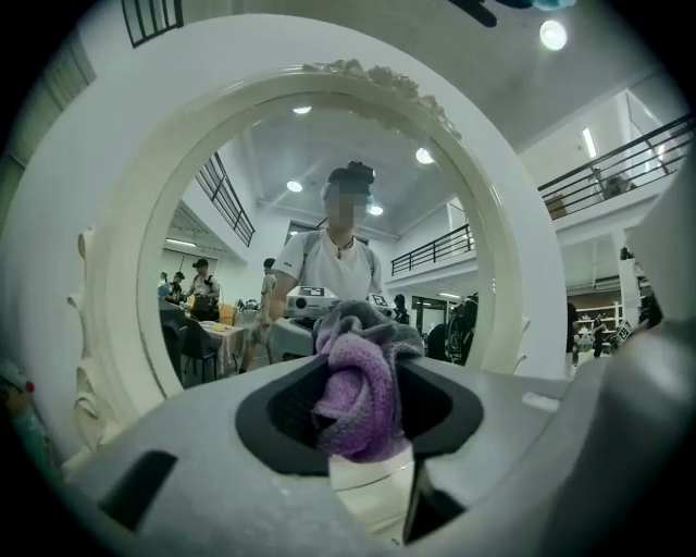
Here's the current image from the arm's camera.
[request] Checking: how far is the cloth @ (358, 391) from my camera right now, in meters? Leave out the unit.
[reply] 0.07
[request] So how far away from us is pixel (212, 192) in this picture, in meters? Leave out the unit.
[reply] 2.61
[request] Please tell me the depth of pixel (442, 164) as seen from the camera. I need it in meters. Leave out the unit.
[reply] 0.26
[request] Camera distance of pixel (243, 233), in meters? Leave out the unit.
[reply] 4.75
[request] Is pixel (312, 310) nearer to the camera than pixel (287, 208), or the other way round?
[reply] pixel (312, 310)
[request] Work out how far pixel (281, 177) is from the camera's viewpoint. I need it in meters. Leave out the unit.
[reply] 4.51
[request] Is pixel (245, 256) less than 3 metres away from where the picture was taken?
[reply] no
